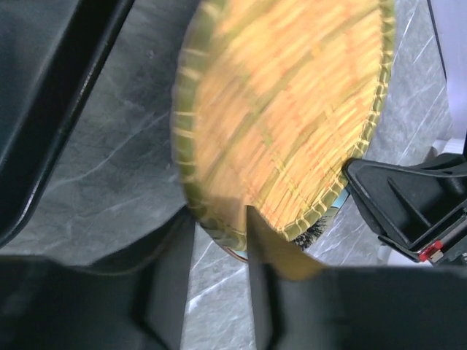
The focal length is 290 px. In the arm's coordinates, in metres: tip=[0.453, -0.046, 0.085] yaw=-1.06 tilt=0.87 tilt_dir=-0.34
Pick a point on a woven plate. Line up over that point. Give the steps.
Woven plate: pixel (281, 87)
Going straight down, the gripper lands at: (157, 175)
Offset right in the image: about 0.060 m
Offset up in the image: about 0.059 m
Image right, in the arm's axes = (cos(yaw), sin(yaw)) = (cos(-1.06), sin(-1.06)) = (0.489, -0.872)
Image up, in the arm's axes = (-sin(yaw), cos(yaw)) = (0.872, 0.489)
Move = offset right * image right + offset up * image up = 0.060 * (0.489, -0.872) + 0.059 * (0.872, 0.489) = (0.081, -0.023) m
Target = tip + move = (0.453, -0.046) + (0.081, -0.023) = (0.534, -0.069) m
Distance to move = sqrt(0.081^2 + (-0.023)^2) = 0.084 m
Lined up before the move (within 0.02 m)? 0.084 >= 0.02, so no
